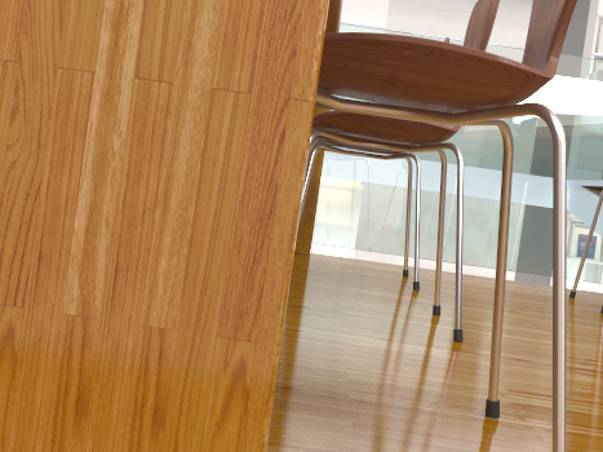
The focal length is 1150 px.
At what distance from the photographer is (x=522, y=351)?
213 cm

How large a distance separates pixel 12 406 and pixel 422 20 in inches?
532

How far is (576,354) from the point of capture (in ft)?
7.25

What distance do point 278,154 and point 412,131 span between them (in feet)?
4.91

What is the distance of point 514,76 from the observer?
107cm

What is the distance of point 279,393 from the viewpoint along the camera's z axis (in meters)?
1.40

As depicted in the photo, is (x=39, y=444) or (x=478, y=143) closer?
(x=39, y=444)

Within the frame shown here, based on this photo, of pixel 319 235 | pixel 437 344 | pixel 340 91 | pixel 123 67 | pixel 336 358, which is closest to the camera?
pixel 123 67

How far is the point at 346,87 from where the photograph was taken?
1.16 m

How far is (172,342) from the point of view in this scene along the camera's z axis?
70 centimetres

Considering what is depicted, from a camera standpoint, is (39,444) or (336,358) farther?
(336,358)

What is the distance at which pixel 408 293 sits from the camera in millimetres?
2968

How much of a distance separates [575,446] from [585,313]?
186 centimetres

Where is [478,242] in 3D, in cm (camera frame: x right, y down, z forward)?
(61, 5, 400)

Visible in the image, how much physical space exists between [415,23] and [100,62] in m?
13.5

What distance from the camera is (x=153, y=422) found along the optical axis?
706mm

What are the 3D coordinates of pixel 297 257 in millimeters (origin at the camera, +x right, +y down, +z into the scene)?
(-14, 101, 3679)

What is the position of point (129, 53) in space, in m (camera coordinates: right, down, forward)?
(-0.11, -0.11, 0.70)

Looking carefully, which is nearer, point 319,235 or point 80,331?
point 80,331

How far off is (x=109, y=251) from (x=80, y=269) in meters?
0.02

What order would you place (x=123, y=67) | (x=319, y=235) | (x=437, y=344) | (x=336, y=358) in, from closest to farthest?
(x=123, y=67) → (x=336, y=358) → (x=437, y=344) → (x=319, y=235)

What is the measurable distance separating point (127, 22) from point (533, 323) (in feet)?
6.92

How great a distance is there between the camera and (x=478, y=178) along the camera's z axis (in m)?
3.99
